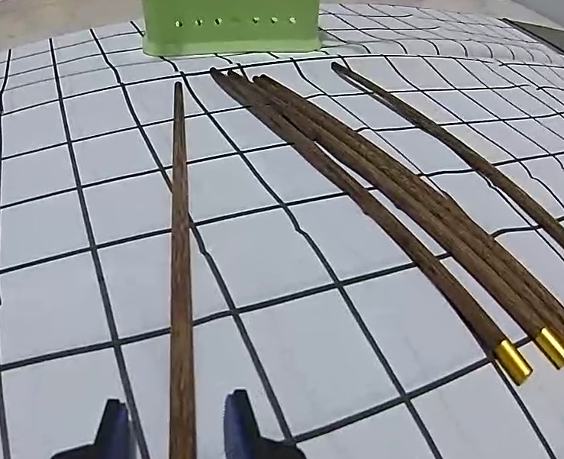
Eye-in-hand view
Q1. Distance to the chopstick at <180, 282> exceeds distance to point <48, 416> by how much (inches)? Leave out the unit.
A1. 1.7

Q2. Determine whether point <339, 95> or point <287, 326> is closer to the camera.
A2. point <287, 326>

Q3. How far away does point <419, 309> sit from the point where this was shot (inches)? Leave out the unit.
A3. 6.4

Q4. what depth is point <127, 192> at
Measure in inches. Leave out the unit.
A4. 7.8

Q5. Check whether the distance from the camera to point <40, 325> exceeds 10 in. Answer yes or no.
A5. No

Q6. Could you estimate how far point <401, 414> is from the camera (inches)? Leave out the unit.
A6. 5.2

